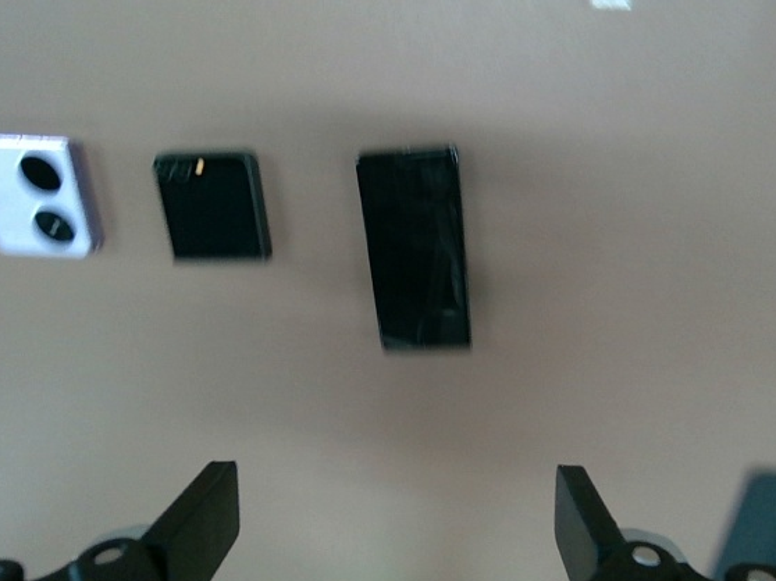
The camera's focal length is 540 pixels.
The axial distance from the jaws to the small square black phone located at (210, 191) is 23.1 centimeters.
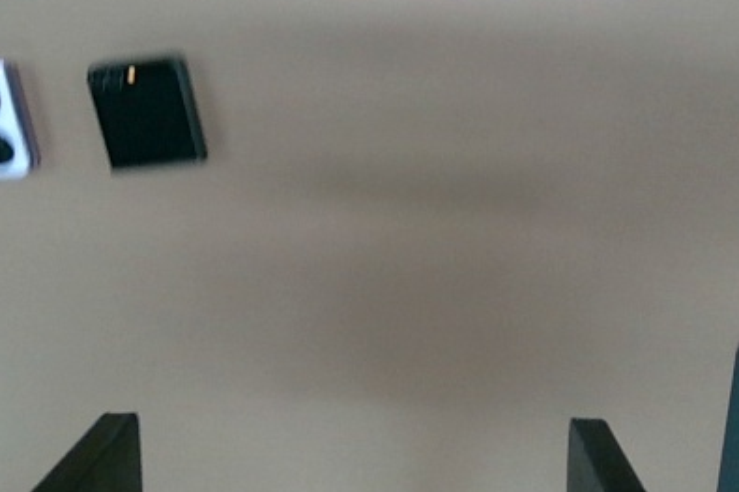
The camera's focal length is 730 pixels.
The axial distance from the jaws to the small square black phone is 37.1 centimeters.
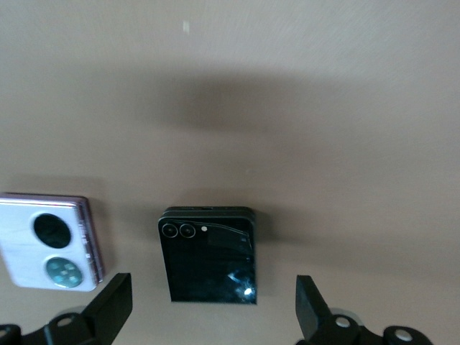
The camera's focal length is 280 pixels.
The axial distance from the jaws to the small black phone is 4.5 centimeters.
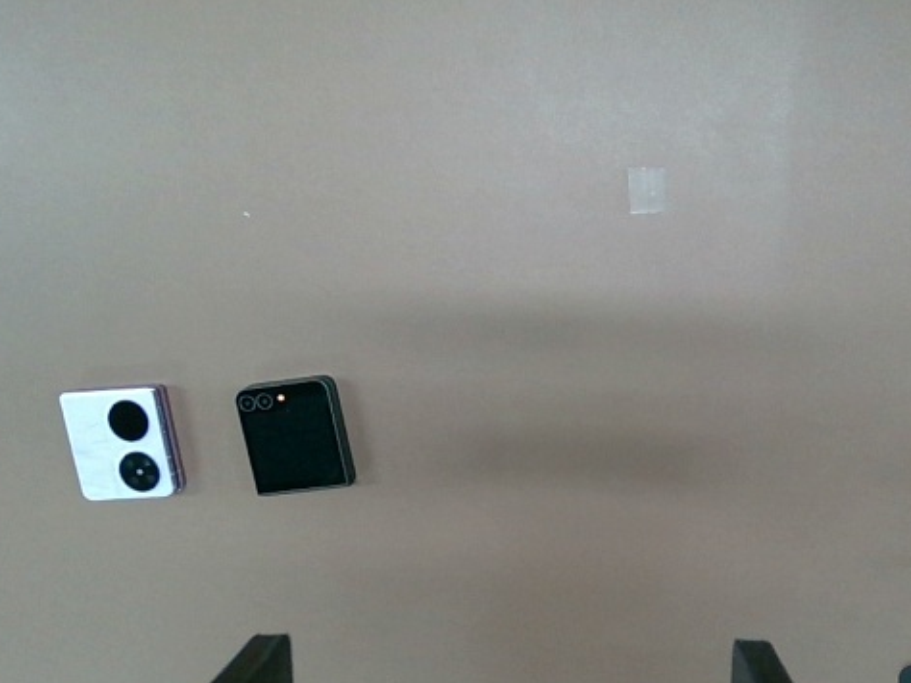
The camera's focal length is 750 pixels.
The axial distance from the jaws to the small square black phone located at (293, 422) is 37.7 centimeters.
